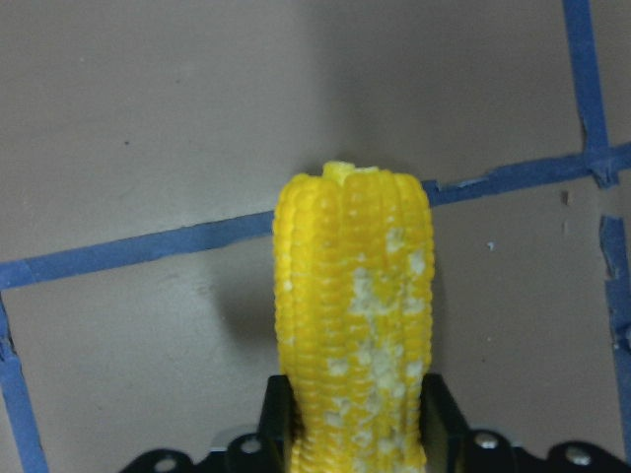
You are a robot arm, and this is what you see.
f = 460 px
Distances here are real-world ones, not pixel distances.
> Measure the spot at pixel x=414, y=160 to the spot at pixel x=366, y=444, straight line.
10.0 centimetres.
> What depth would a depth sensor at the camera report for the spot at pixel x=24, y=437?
17.9 centimetres.
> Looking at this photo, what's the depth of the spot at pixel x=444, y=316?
17.8 centimetres.
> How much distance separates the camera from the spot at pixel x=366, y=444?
13.3 centimetres.
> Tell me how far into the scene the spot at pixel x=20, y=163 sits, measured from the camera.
16.8 centimetres.
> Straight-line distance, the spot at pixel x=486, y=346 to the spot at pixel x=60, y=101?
18.5 centimetres.
